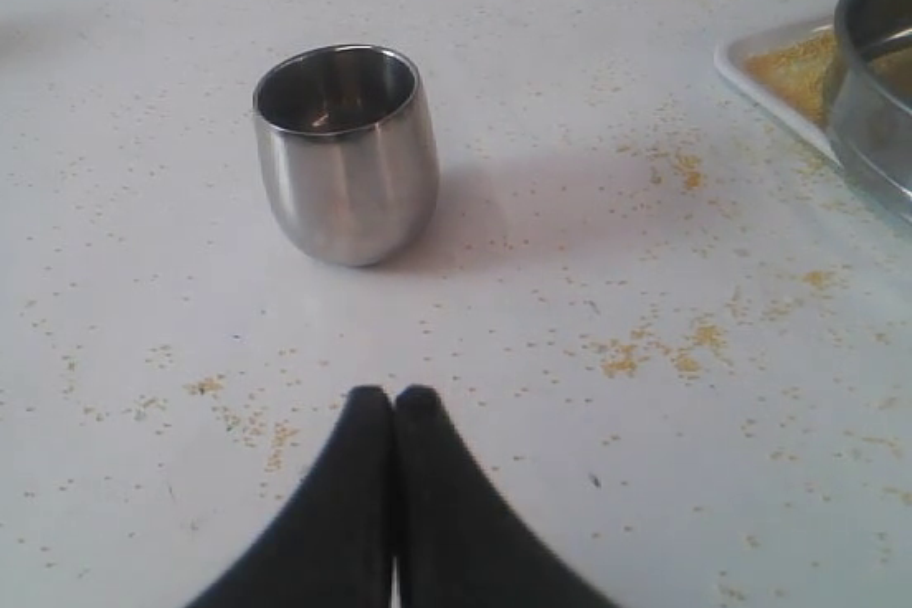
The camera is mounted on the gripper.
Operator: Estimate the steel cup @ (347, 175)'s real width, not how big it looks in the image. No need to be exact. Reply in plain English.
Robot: The steel cup @ (347, 175) measures 7 cm across.
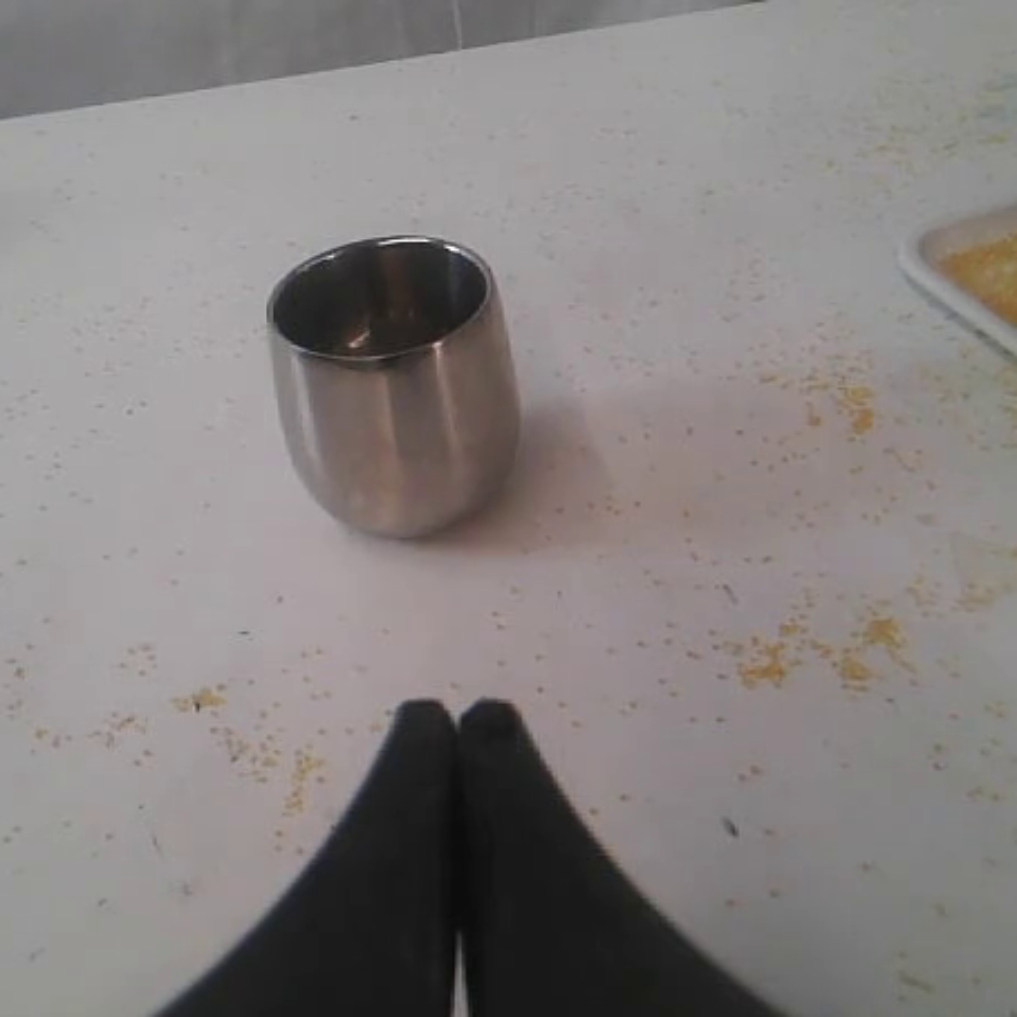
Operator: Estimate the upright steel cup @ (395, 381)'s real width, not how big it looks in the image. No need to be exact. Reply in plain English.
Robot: The upright steel cup @ (395, 381) measures 7 cm across.
